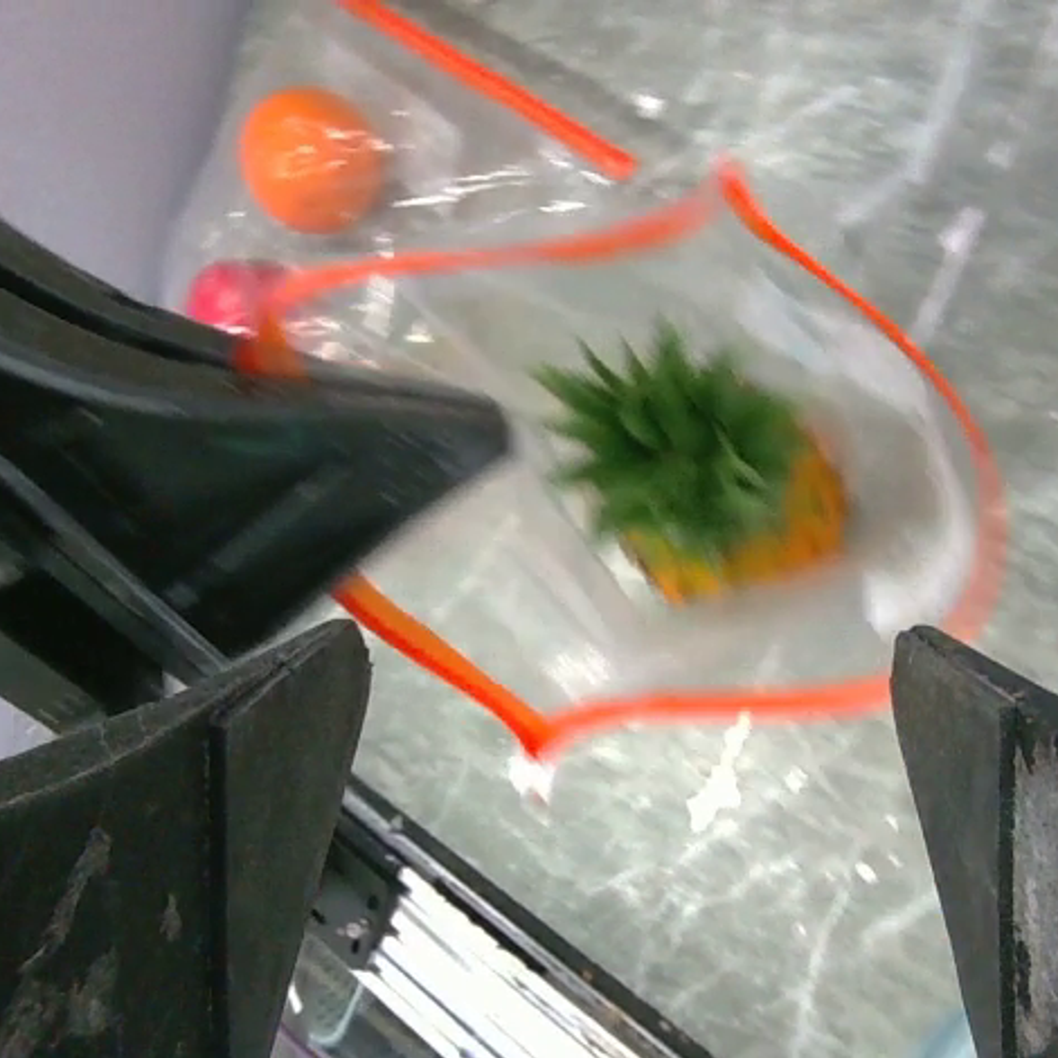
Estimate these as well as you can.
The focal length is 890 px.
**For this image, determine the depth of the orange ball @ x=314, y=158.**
0.483 meters.

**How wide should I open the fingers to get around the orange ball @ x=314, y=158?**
0.076 meters.

